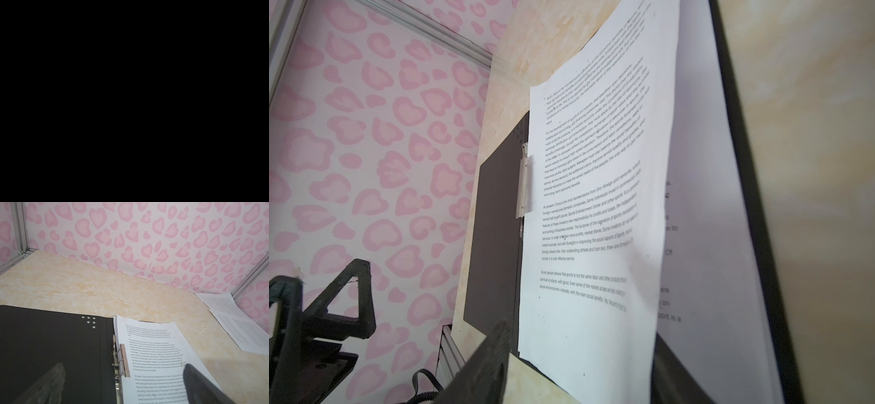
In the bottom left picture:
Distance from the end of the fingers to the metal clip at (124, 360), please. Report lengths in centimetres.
around 17.7 centimetres
